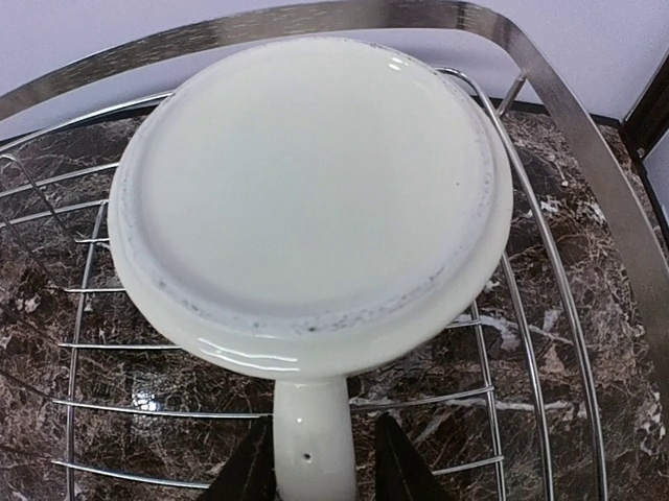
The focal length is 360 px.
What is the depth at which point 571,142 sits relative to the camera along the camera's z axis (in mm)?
88

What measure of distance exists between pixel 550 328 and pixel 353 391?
0.361 feet

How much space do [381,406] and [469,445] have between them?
0.048m

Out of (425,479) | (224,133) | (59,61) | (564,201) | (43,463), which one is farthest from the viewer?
(59,61)

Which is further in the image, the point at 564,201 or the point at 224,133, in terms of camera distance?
the point at 564,201

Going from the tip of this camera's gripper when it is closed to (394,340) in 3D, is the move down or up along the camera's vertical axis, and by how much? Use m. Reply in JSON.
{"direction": "up", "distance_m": 0.036}

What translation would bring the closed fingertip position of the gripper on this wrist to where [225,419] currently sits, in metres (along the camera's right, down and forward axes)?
(-0.048, 0.029, 0.061)

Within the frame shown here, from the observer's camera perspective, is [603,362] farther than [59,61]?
No

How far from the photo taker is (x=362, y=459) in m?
0.144

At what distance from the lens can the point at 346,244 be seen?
0.225 ft

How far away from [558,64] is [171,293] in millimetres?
323

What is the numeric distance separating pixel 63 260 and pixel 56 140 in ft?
0.484

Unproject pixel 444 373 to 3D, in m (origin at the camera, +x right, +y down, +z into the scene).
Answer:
(0.058, 0.058, 0.159)

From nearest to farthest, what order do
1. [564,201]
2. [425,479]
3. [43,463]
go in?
[425,479]
[43,463]
[564,201]

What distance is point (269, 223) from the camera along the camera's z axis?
0.235ft

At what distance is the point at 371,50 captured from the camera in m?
0.091

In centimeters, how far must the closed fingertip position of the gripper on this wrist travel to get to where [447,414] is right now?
8.4

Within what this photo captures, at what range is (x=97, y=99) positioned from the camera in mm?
275

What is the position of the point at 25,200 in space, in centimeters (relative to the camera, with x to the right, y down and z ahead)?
(-25.8, -4.4, 23.2)

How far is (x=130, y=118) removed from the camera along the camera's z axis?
26.1 cm

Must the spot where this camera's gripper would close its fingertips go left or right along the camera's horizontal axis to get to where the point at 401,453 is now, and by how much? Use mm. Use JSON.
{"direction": "right", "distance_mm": 18}

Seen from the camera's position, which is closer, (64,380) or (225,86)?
(225,86)

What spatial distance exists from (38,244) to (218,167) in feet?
0.761

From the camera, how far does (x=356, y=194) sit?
0.240ft

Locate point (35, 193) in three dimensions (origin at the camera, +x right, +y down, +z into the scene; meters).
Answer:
(-0.248, -0.049, 0.234)

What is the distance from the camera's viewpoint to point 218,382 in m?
0.163

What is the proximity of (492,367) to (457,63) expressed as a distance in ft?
0.739
